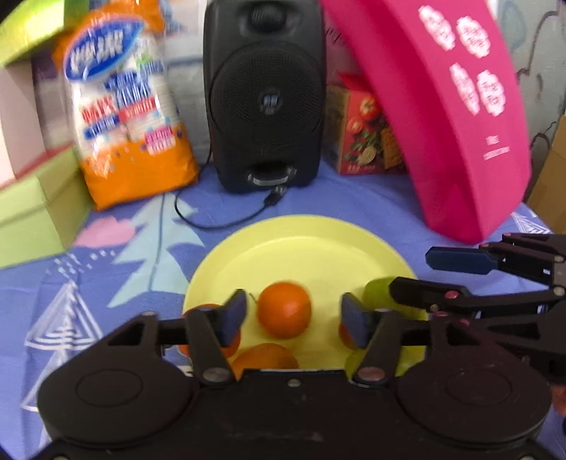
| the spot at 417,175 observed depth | 11.5 inches |
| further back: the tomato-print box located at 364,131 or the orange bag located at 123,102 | The tomato-print box |
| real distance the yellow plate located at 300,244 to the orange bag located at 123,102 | 9.9 inches |
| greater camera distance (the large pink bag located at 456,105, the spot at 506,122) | The spot at 506,122 |
